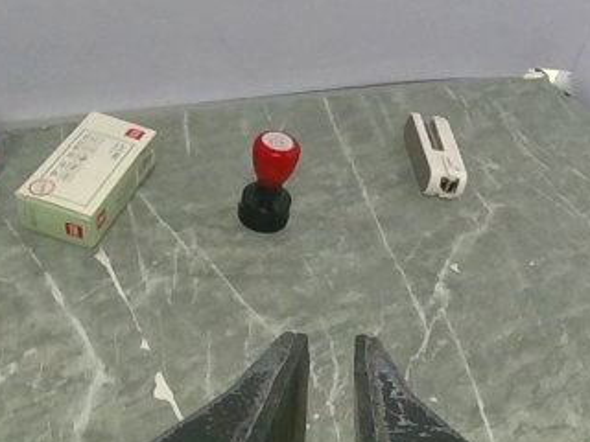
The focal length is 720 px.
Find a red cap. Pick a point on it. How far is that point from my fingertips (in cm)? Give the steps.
Where the fingertips would meet: at (365, 356), depth ≈ 14.9 cm
Red cap: at (277, 150), depth ≈ 52.7 cm
Forward = object depth - fingertip depth = 52.7 - 14.9 = 37.8 cm
Right of the fingertips ≈ -6.1 cm
Down from the fingertips ≈ -10.2 cm
Straight-line distance = √(forward² + right² + down²) = √(37.8² + (-6.1)² + (-10.2)²) = 39.6 cm
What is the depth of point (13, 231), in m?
0.51
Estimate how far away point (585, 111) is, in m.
0.87
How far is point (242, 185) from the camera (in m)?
0.61
